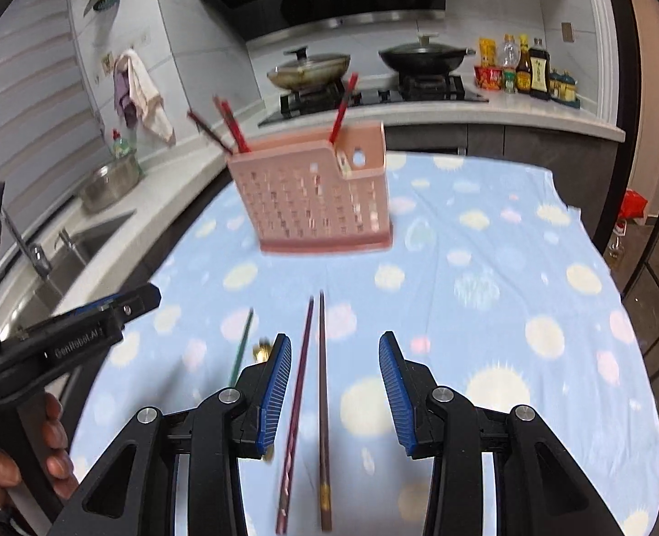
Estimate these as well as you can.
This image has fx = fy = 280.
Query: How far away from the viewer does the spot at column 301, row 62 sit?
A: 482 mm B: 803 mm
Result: B
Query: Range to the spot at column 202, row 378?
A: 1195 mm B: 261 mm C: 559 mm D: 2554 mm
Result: B
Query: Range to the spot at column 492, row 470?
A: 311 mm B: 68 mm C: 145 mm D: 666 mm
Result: C
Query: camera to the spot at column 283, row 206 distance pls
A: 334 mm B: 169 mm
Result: A
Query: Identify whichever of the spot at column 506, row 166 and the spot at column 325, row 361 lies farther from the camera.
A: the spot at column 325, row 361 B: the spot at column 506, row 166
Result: B
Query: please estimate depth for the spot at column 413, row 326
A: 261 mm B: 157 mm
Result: A
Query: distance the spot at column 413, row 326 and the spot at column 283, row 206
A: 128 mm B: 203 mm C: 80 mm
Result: B
